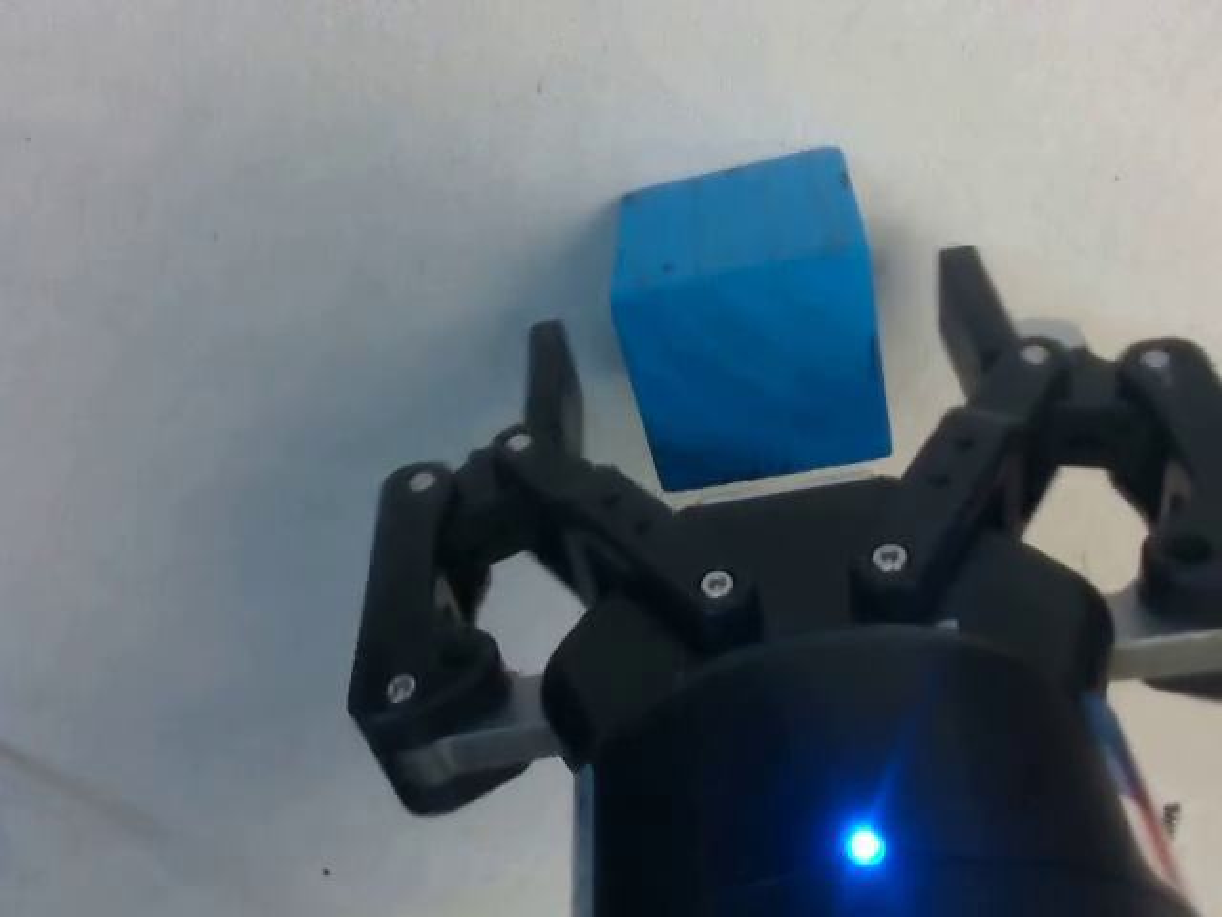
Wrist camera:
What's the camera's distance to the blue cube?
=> Roughly 22.1 cm
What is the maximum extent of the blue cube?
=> Roughly 6.8 cm
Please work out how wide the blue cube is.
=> Roughly 4.8 cm
